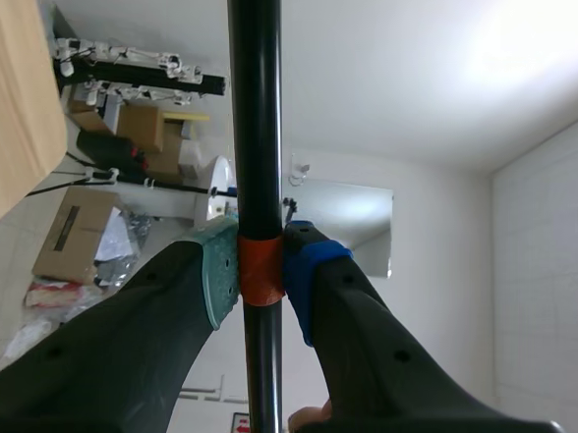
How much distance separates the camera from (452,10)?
1.417m

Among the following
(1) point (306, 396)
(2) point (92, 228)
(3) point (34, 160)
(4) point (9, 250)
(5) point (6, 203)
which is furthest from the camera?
(1) point (306, 396)

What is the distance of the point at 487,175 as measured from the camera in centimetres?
275.4

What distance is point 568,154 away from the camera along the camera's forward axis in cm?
201.0

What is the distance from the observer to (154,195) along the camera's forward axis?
220.7cm

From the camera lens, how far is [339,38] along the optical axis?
1.655 meters

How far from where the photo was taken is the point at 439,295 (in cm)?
257.6

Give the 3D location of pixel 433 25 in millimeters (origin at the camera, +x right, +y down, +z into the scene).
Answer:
(571, -756, 1497)

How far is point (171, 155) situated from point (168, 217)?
39.9 cm

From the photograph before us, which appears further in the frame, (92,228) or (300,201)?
(300,201)

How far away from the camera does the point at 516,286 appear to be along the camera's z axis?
7.618ft

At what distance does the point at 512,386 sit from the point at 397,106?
179.9 cm

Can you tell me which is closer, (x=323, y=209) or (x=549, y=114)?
(x=549, y=114)

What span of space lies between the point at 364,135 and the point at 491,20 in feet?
3.606

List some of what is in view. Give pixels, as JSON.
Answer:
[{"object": "long black rod", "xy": [254, 106]}]

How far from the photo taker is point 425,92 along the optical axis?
1.931m

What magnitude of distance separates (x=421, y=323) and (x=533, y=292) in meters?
0.706

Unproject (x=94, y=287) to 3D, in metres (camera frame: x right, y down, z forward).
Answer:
(-0.966, 0.353, 1.919)
